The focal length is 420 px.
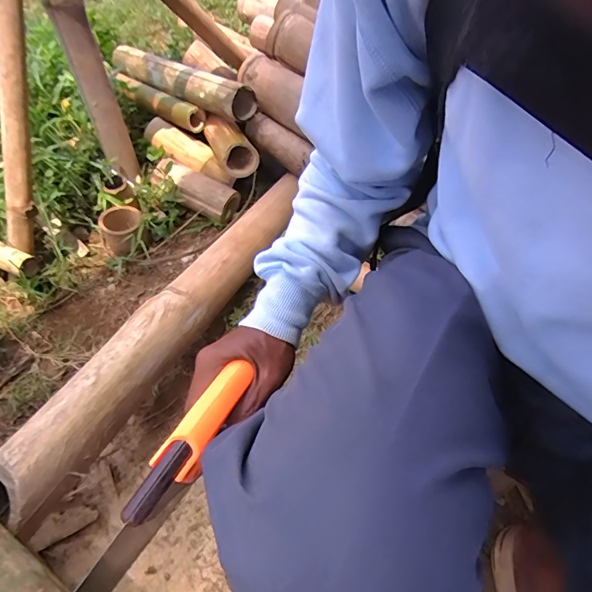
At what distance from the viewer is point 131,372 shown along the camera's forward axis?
55.5cm

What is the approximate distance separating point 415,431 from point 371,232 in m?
0.254

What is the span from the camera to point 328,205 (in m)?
0.404

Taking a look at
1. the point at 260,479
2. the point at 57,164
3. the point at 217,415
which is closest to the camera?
the point at 260,479

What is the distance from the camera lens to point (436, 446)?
0.612 ft

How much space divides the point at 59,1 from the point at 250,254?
492 millimetres

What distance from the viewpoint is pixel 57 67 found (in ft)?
3.012

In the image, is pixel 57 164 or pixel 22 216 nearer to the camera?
pixel 22 216

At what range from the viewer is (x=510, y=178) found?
20.8cm

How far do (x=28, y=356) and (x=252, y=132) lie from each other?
0.595 meters

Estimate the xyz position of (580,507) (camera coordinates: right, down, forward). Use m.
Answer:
(0.214, 0.160, 0.319)

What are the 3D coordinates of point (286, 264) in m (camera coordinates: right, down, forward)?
(-0.009, -0.030, 0.405)

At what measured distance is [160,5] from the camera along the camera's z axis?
4.285 ft

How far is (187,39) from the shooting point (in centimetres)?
114.7

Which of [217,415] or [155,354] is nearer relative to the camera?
[217,415]

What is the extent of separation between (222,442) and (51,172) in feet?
2.569

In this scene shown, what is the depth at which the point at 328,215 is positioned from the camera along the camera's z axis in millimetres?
403

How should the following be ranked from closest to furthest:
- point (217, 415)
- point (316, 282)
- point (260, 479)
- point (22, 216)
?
point (260, 479), point (217, 415), point (316, 282), point (22, 216)

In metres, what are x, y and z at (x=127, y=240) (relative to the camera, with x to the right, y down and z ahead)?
(-0.316, -0.104, 0.795)

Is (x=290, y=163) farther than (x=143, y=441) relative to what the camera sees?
Yes

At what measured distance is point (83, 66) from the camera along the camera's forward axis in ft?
2.353

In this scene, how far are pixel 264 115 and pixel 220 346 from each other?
0.660 m

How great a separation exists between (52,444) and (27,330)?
323 mm
